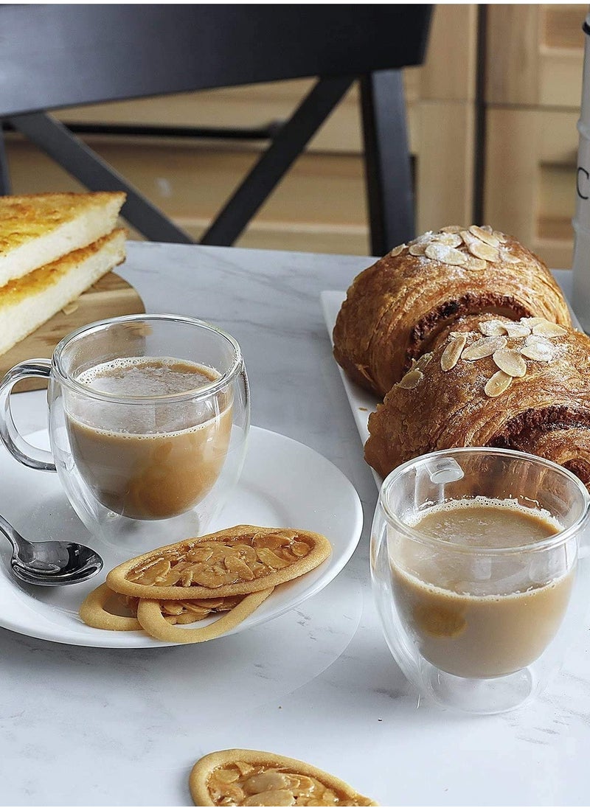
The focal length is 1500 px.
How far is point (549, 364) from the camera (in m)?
0.66
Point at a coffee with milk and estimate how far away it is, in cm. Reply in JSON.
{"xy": [150, 434], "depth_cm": 62.3}
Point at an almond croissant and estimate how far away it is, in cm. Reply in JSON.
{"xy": [437, 299], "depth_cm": 75.1}
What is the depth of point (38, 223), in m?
0.89
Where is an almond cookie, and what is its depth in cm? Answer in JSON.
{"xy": [221, 563], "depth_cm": 59.7}
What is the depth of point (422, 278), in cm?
76.2
